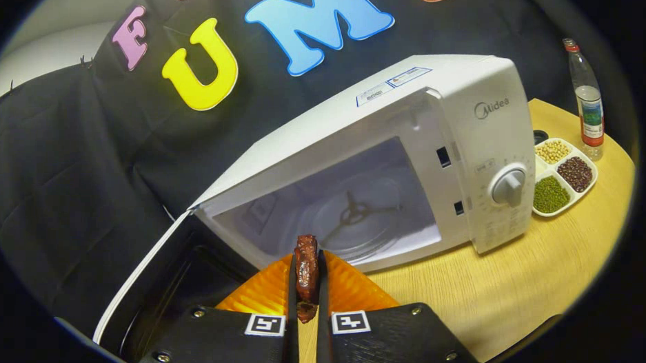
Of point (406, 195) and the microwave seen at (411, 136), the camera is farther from point (406, 195).
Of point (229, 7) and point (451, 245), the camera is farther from point (229, 7).
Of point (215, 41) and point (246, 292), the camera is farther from point (215, 41).
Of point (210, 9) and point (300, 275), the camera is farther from point (210, 9).
